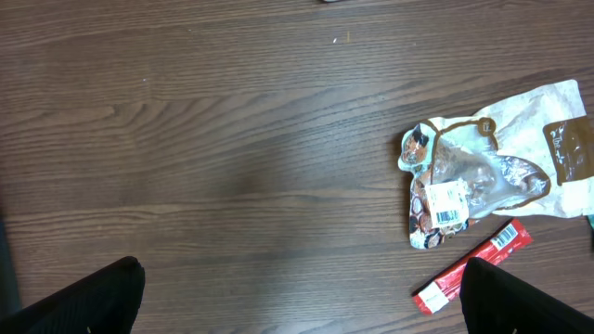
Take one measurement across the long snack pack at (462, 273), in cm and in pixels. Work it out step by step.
Real span ≈ 15.9 cm
Opposite edges: (418, 306), (525, 228)
Span in the image = √((525 − 418)² + (306 − 228)²) = 132 px
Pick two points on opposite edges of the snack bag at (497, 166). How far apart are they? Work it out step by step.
Real span ≈ 13.1 cm
Opposite edges: (485, 108), (507, 214)
Span in the image = √((507 − 485)² + (214 − 108)²) = 108 px
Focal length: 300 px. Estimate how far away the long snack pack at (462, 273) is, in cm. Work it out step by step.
Distance = focal length × real span ÷ span in the image = 300 × 15.9 ÷ 132 = 36.1 cm
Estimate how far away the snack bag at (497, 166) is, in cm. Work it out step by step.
Distance = focal length × real span ÷ span in the image = 300 × 13.1 ÷ 108 = 36.4 cm
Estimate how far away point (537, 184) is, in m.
0.336
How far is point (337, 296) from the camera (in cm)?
37.1
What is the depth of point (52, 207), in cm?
36.6
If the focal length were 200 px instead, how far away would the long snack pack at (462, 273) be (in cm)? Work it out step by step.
Distance = focal length × real span ÷ span in the image = 200 × 15.9 ÷ 132 = 24.1 cm
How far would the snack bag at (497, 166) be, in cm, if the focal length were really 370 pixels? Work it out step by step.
Distance = focal length × real span ÷ span in the image = 370 × 13.1 ÷ 108 = 44.9 cm
